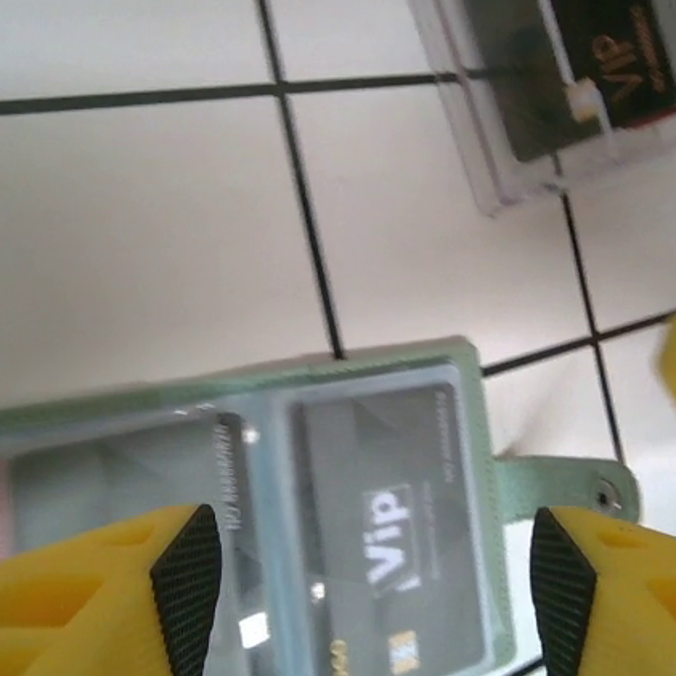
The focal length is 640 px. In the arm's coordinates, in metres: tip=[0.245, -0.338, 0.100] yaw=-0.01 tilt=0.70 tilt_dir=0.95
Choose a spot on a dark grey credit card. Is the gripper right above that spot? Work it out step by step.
Dark grey credit card: pixel (381, 464)
Where the gripper would land: (238, 462)
Gap right in the picture: about 0.043 m
Gap up in the picture: about -0.004 m
Picture right, in the arm's axes = (cos(yaw), sin(yaw)) = (cos(-0.01), sin(-0.01)) = (1.000, -0.010)
Picture up, in the arm's axes = (-sin(yaw), cos(yaw)) = (0.010, 1.000)
Move = gap right * picture right + gap up * picture up = 0.043 * (1.000, -0.010) + (-0.004) * (0.010, 1.000) = (0.043, -0.004) m
Target = tip + move = (0.245, -0.338) + (0.043, -0.004) = (0.288, -0.342) m
Length of the move = sqrt(0.043^2 + (-0.004)^2) = 0.043 m
Lined up (within 0.02 m)? 0.043 >= 0.02, so no
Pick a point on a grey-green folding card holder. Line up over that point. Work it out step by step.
Grey-green folding card holder: pixel (89, 461)
Where the gripper would land: (238, 462)
Gap right in the picture: about -0.036 m
Gap up in the picture: about 0.002 m
Picture right, in the arm's axes = (cos(yaw), sin(yaw)) = (cos(-0.01), sin(-0.01)) = (1.000, -0.010)
Picture up, in the arm's axes = (-sin(yaw), cos(yaw)) = (0.010, 1.000)
Move = gap right * picture right + gap up * picture up = -0.036 * (1.000, -0.010) + 0.002 * (0.010, 1.000) = (-0.036, 0.002) m
Target = tip + move = (0.245, -0.338) + (-0.036, 0.002) = (0.209, -0.336) m
Length of the move = sqrt((-0.036)^2 + 0.002^2) = 0.036 m
Already lined up (within 0.02 m)? 0.036 >= 0.02, so no
